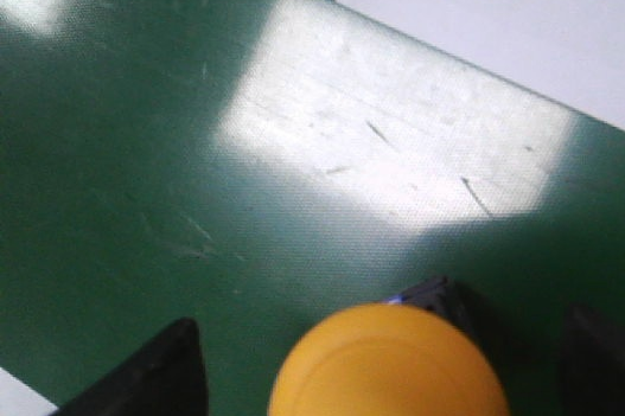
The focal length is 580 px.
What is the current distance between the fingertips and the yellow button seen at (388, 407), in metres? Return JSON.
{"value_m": 0.025}

